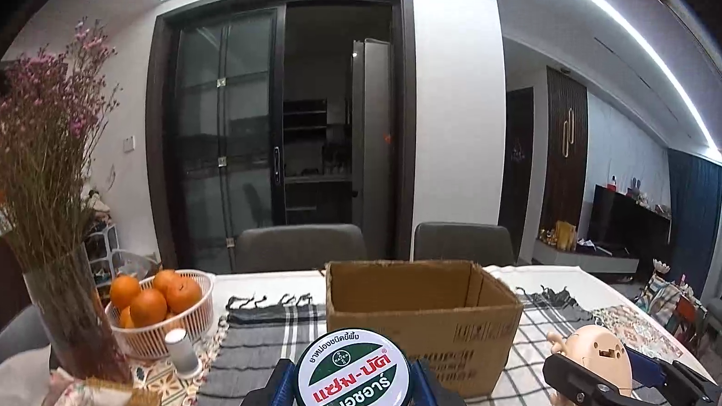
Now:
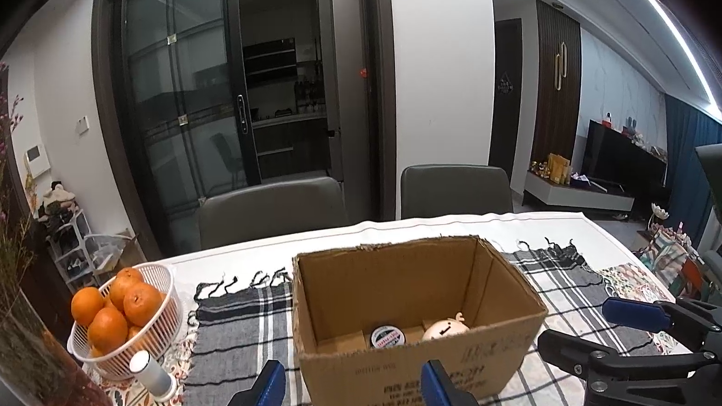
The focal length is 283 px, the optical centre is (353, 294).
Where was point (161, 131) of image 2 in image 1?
[201, 168]
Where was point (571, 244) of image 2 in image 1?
[564, 289]
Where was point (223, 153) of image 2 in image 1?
[255, 200]
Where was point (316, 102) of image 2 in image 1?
[342, 164]
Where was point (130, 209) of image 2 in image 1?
[160, 234]
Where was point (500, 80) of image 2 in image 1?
[513, 150]
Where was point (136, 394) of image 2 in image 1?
[159, 371]
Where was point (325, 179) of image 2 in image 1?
[350, 226]
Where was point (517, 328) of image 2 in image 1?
[497, 316]
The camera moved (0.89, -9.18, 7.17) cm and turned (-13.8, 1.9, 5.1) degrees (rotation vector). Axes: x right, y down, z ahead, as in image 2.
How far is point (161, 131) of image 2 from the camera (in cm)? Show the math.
Match in image 1: (201, 168)
Lens distortion: too large to triangulate
Estimated depth ≈ 106.6 cm
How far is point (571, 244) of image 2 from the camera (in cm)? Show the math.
Match in image 1: (564, 289)
Lens distortion: too large to triangulate
Estimated depth ≈ 58.0 cm
